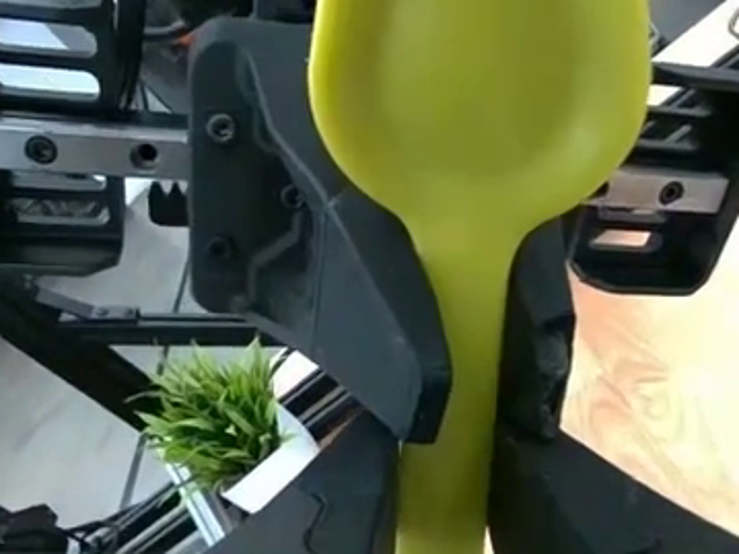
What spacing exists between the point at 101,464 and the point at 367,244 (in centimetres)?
325.4

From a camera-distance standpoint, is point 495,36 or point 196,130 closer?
point 495,36

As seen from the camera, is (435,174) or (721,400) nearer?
(435,174)

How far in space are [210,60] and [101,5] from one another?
2.8cm

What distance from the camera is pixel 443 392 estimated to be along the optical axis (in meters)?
0.081

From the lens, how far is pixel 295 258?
0.418ft

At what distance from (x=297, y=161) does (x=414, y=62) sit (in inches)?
1.16

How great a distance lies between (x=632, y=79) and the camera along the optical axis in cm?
8.6

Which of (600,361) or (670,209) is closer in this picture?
(670,209)

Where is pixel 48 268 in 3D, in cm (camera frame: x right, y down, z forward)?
(-7.2, -0.2, 14.7)

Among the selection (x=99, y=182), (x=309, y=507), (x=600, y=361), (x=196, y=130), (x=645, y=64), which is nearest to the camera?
(x=309, y=507)

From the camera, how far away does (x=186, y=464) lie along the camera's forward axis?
1.673 ft

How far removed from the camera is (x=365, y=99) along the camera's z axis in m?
0.087

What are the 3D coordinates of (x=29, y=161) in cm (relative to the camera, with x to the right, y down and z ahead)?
(-6.9, -2.3, 13.4)

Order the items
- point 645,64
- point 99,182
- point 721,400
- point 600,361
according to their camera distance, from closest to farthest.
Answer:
1. point 645,64
2. point 99,182
3. point 721,400
4. point 600,361

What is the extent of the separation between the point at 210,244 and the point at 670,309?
15.16 inches

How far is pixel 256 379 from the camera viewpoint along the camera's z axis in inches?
20.07

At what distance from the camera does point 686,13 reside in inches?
96.34

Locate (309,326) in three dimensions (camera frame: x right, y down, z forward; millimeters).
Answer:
(-10, 9, 113)

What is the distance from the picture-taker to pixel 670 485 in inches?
13.99

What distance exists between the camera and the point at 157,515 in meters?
0.674

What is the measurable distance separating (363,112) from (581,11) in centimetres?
3.0

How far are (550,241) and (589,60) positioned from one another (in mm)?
25
